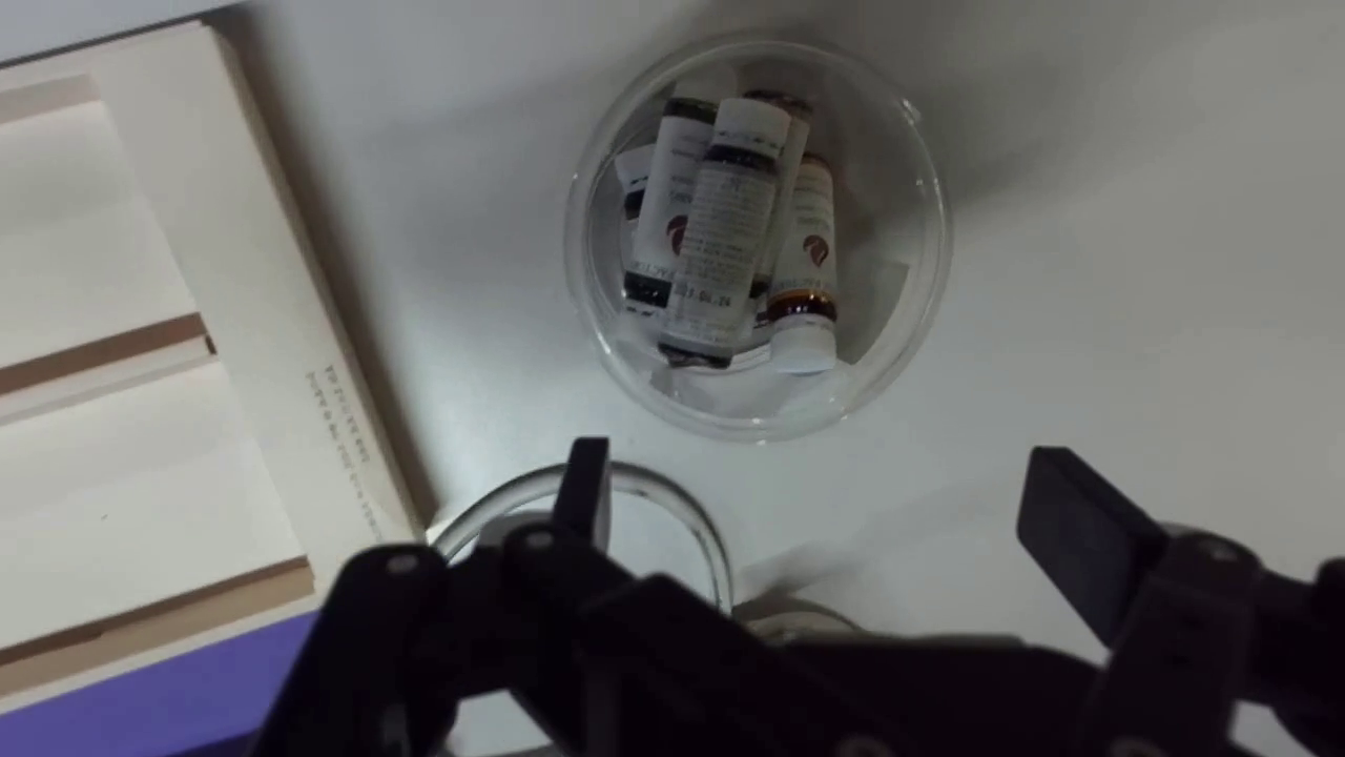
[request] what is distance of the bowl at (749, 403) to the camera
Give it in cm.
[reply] The depth is 27.2cm.
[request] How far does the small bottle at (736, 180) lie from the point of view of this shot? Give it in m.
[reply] The depth is 0.228m.
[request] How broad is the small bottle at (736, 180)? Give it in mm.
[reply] It measures about 23mm.
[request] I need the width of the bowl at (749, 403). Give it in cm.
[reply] The bowl at (749, 403): about 15.1cm.
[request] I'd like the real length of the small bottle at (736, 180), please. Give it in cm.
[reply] Best guess, 7.9cm.
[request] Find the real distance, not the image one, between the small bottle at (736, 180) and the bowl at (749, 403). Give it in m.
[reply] It's about 0.081m.
